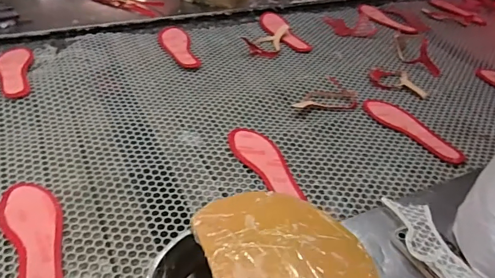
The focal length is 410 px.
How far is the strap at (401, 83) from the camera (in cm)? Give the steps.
Edge pixels: (369, 77), (427, 93)
Physical size: about 15.3 cm
Size in the image = sqrt((427 - 369)^2 + (93 - 77)^2) = 60 px
Distance from the camera = focal length * physical size / size in the image = 410 * 15.3 / 60 = 104.5 cm
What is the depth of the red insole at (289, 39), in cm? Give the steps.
Edge pixels: (260, 15), (311, 49)
Physical size: about 18.1 cm
Size in the image = sqrt((311 - 260)^2 + (49 - 15)^2) = 61 px
Distance from the camera = focal length * physical size / size in the image = 410 * 18.1 / 61 = 121.7 cm
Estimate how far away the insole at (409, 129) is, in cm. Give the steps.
Edge pixels: (365, 101), (465, 160)
Physical size: about 25.0 cm
Size in the image = sqrt((465 - 365)^2 + (160 - 101)^2) = 116 px
Distance from the camera = focal length * physical size / size in the image = 410 * 25.0 / 116 = 88.4 cm
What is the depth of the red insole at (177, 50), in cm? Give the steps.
Edge pixels: (163, 28), (199, 67)
Physical size: about 14.1 cm
Size in the image = sqrt((199 - 163)^2 + (67 - 28)^2) = 53 px
Distance from the camera = focal length * physical size / size in the image = 410 * 14.1 / 53 = 109.1 cm
